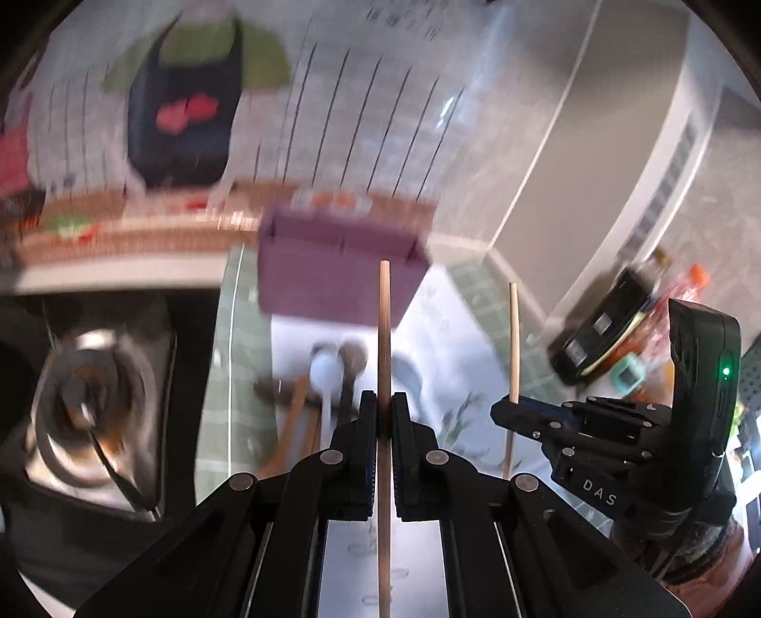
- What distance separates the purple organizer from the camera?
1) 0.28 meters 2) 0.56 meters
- 1) 0.28 meters
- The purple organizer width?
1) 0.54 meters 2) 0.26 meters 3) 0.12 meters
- 3) 0.12 meters
